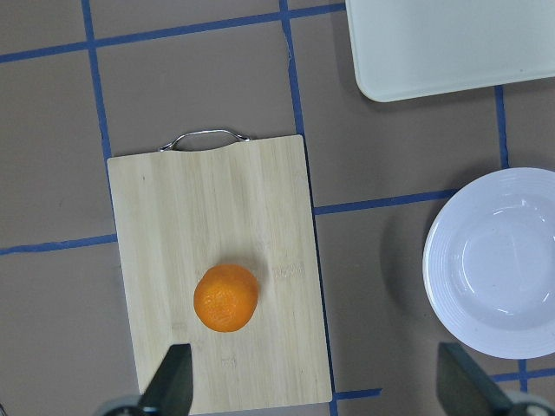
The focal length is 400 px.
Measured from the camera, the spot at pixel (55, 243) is 512 mm away.
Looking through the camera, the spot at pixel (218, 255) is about 499 mm away.
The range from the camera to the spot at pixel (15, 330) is 522 mm.
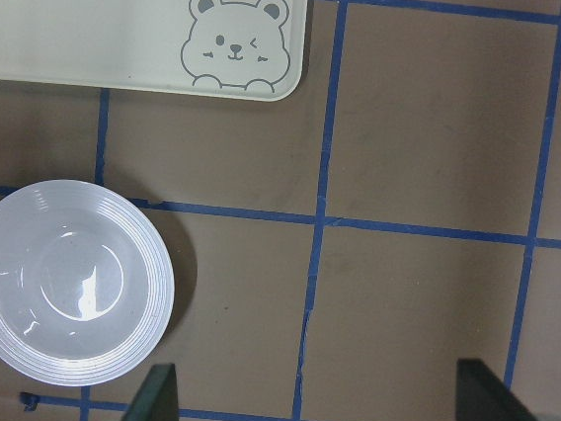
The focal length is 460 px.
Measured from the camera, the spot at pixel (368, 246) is 513 mm away.
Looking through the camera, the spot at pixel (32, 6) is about 479 mm away.
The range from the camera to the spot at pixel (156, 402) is 124 mm.
